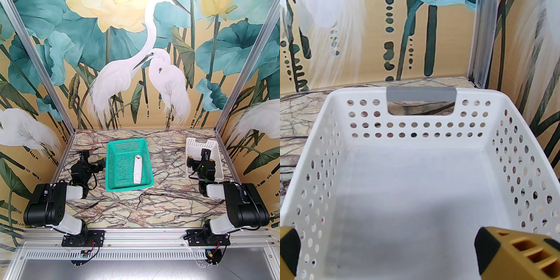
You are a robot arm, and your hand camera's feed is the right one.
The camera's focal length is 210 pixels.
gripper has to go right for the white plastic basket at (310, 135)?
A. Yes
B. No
B
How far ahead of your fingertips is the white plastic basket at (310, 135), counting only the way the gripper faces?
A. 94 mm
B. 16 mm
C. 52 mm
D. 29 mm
A
